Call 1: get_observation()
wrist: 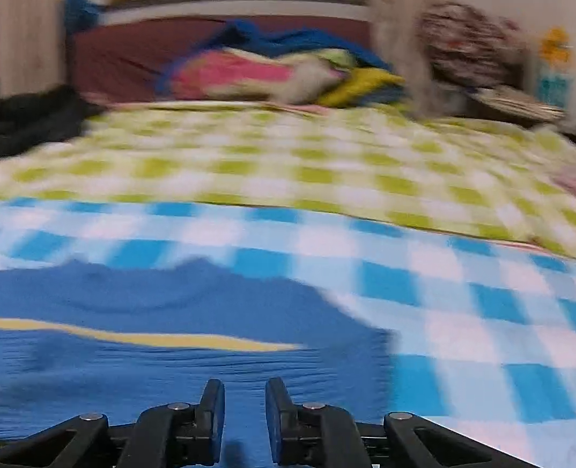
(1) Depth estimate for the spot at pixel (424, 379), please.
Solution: The depth is 23.8 centimeters.
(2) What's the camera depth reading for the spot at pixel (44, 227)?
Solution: The spot at pixel (44, 227) sits about 39.0 centimeters away.
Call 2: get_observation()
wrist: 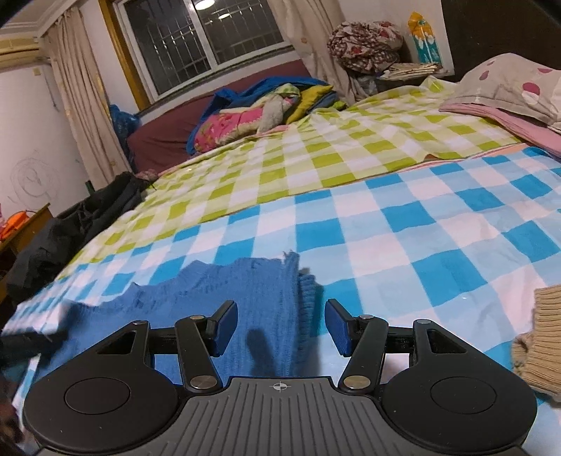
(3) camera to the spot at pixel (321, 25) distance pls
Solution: Looks like 139.3 centimeters.
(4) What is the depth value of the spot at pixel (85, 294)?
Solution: The spot at pixel (85, 294) sits about 39.0 centimeters away.
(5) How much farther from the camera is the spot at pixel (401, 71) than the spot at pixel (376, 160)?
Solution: Around 60.8 centimeters, I think.
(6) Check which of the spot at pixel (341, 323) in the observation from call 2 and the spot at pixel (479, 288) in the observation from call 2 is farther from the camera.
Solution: The spot at pixel (479, 288) in the observation from call 2, I'd say.
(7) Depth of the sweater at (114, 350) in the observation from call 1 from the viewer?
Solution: 22.0 centimeters or so.
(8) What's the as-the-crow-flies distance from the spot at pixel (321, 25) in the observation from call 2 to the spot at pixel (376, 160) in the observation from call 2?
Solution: About 171.3 centimeters, straight-line.
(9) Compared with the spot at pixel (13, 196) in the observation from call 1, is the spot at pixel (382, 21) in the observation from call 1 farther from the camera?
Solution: Yes
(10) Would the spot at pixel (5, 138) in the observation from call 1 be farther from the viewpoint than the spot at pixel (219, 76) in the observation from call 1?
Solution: No
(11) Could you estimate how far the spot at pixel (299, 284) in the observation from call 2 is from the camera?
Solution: Close to 23.1 centimeters.
